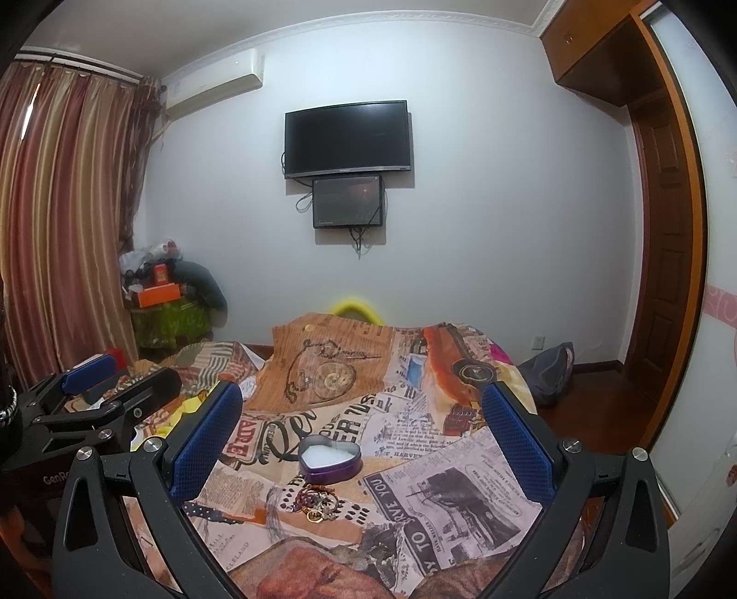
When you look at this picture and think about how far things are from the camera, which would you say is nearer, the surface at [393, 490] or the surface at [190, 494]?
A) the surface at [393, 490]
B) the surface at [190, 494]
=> B) the surface at [190, 494]
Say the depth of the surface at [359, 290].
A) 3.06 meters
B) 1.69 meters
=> B) 1.69 meters
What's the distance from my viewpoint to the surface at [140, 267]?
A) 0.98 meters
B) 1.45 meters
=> B) 1.45 meters
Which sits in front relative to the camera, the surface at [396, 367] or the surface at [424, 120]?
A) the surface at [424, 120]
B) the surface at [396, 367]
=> B) the surface at [396, 367]
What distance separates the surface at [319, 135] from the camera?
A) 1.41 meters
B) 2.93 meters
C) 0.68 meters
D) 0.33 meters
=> A) 1.41 meters
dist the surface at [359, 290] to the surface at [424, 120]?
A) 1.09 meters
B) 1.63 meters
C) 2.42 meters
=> A) 1.09 meters
